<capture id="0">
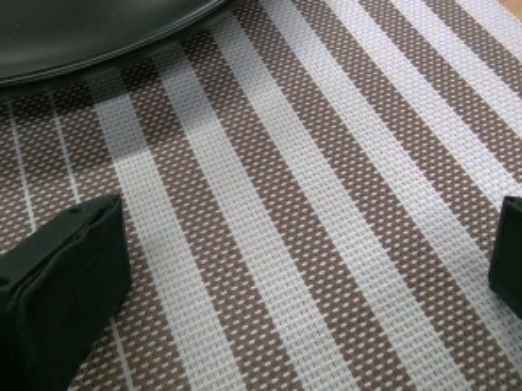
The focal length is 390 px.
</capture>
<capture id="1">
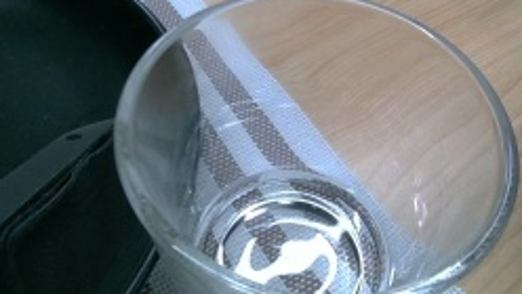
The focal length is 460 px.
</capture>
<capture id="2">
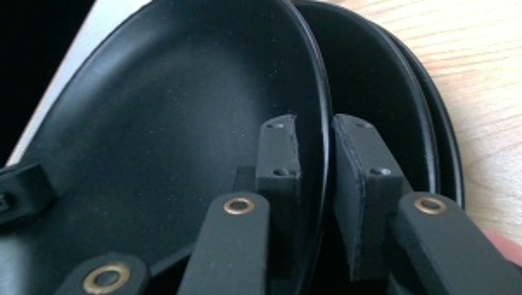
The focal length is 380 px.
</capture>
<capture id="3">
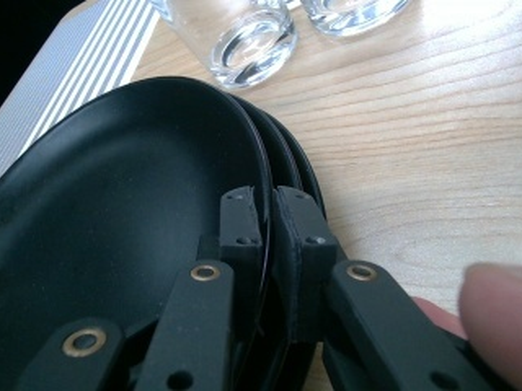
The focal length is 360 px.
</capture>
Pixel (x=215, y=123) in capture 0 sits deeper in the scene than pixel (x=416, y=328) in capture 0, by 2.8 centimetres.
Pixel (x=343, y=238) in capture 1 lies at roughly 15.8 centimetres from the camera.
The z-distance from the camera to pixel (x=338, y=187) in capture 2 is 9.0 centimetres.
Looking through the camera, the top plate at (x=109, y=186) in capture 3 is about 20.3 centimetres away.
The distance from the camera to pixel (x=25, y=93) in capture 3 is 47.2 centimetres.
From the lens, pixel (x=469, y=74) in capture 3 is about 16.2 centimetres away.
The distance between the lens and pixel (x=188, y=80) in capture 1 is 11.0 centimetres.
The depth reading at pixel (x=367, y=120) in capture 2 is 11.2 centimetres.
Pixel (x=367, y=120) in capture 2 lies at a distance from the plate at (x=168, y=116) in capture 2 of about 12.3 centimetres.
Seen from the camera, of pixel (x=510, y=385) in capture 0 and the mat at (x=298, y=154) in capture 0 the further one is the mat at (x=298, y=154) in capture 0.
